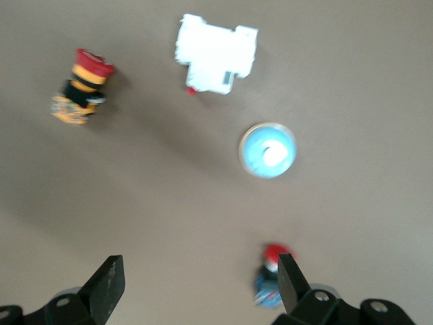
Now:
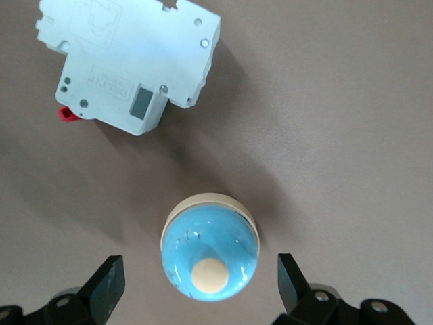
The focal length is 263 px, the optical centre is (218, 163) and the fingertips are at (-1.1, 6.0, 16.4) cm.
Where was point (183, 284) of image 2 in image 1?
[258, 166]
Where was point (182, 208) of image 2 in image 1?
[250, 131]
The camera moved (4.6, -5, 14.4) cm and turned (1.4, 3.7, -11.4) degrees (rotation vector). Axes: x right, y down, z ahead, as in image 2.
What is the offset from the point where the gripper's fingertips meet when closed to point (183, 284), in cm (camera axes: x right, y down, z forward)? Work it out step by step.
Match in image 1: (258, 166)
Lens distortion: small
Without the rotation = (258, 166) rotated by (-1.4, -3.7, 11.4) degrees = (239, 178)
Shift in y = 178 - 284 = -106 px
Pixels from centre = 178 - 163 = 15 px
Depth = (focal length · move down - pixels from centre · move ahead) / shift = (263 · (-5) - 15 · 14.4) / (-106) = (-1315 - 216) / (-106) = -1531 / (-106) = 14.4 cm
Right of the camera = (x - centre x) · depth / focal length = (183 - 218) · 14.4 / 263 = -1.9 cm
Down from the camera = (y - centre y) · depth / focal length = (284 - 163) · 14.4 / 263 = 6.6 cm
Offset = (right, down, depth) - fingertips = (-1.9, 6.6, 14.4) - (-1.1, 6.0, 16.4) = (-0.8, 0.6, -2.0) cm
Between the fingers? yes
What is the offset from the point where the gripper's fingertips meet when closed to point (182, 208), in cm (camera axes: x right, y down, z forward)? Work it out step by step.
Match in image 1: (250, 131)
Lens distortion: small
Without the rotation = (250, 131) rotated by (-1.4, -3.7, 11.4) degrees = (238, 143)
Shift in y = 143 - 208 = -65 px
Pixels from centre = 143 - 163 = -20 px
Depth = (focal length · move down - pixels from centre · move ahead) / shift = (263 · (-5) - (-20) · 14.4) / (-65) = (-1315 - (-288)) / (-65) = -1027 / (-65) = 15.8 cm
Right of the camera = (x - centre x) · depth / focal length = (182 - 218) · 15.8 / 263 = -2.2 cm
Down from the camera = (y - centre y) · depth / focal length = (208 - 163) · 15.8 / 263 = 2.7 cm
Offset = (right, down, depth) - fingertips = (-2.2, 2.7, 15.8) - (-1.1, 6.0, 16.4) = (-1.1, -3.3, -0.6) cm
Between the fingers? no
